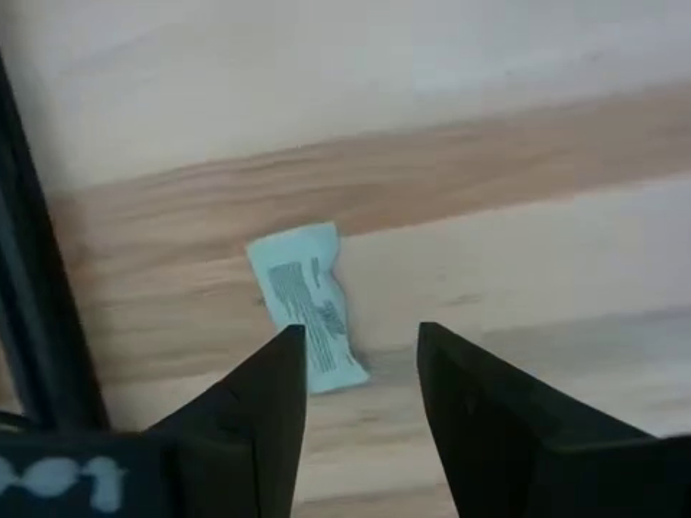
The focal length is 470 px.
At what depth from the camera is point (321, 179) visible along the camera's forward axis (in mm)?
164

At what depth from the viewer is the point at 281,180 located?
0.165 m

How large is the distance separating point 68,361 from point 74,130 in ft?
0.290

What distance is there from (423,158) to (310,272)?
0.056 m

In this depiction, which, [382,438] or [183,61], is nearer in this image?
[183,61]

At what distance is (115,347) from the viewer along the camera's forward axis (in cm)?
18.3

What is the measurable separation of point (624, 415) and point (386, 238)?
10.8 centimetres

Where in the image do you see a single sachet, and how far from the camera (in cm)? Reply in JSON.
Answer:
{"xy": [310, 305], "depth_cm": 17.2}

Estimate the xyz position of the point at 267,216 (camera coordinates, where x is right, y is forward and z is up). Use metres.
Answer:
(-0.029, 0.168, 0.015)

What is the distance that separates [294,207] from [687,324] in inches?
5.60

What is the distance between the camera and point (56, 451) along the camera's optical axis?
0.108 ft

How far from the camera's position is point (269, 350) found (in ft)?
0.284

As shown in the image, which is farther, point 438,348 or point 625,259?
point 625,259

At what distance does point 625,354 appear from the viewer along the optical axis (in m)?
0.168

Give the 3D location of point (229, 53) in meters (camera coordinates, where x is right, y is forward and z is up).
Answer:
(-0.040, 0.158, 0.070)

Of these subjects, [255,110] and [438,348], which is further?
[255,110]

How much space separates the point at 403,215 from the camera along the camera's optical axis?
16.4 cm

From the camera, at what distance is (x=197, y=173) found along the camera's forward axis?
0.546 ft
